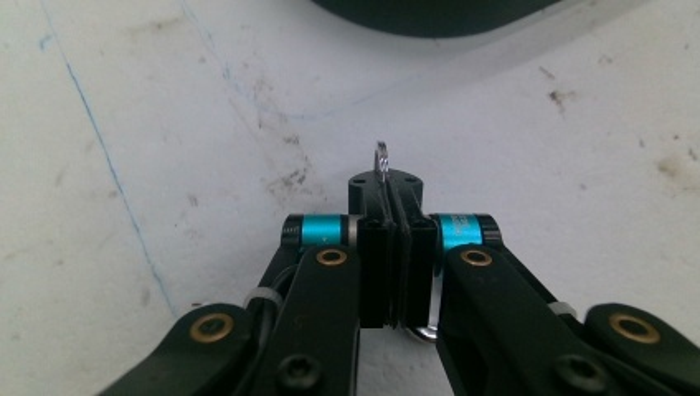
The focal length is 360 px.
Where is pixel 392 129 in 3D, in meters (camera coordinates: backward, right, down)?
(-0.142, 0.017, -0.027)

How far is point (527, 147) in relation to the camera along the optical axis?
0.467 feet

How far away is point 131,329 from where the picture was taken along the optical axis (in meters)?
0.104

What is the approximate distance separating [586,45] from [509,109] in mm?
63

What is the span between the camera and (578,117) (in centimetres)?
15.1

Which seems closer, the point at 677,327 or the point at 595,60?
the point at 677,327

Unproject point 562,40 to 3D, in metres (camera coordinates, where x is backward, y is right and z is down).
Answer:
(-0.172, 0.102, -0.076)

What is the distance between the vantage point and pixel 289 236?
0.085 meters

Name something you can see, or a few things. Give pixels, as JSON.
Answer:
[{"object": "small metal ring", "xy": [380, 155]}]

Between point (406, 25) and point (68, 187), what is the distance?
148 millimetres

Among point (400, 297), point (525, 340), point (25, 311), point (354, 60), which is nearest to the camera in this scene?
point (525, 340)

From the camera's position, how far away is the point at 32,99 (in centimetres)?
13.7

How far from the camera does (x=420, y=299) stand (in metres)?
0.082

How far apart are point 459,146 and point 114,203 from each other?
126 mm

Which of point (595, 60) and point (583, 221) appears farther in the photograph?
point (595, 60)

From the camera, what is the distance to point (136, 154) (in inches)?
5.11

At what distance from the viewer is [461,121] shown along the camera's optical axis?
14.6cm

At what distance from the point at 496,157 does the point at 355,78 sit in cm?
6.6
